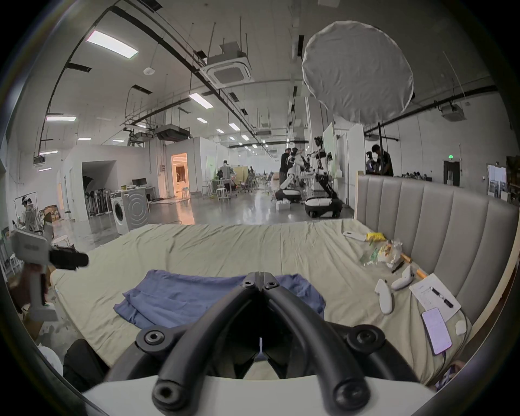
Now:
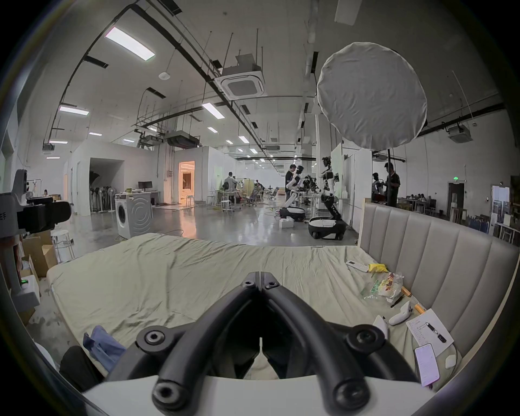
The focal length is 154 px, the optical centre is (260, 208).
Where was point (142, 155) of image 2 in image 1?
[133, 153]
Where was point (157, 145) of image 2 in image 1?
[147, 141]
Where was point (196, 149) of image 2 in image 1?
[187, 141]
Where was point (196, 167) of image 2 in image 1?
[189, 159]
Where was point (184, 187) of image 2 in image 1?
[179, 180]
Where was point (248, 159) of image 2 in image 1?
[241, 147]
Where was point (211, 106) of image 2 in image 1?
[199, 97]
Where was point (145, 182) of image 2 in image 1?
[139, 179]
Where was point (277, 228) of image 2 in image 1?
[274, 211]
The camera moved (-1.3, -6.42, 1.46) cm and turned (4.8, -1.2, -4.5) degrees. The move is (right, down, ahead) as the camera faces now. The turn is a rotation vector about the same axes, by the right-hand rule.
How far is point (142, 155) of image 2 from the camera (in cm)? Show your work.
Match in image 1: (133, 153)
Lens distortion: too large to triangulate
Depth by eye ≈ 584.6 cm
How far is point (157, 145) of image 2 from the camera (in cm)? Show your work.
Match in image 1: (147, 141)
Lens distortion: too large to triangulate
Depth by eye ≈ 652.3 cm
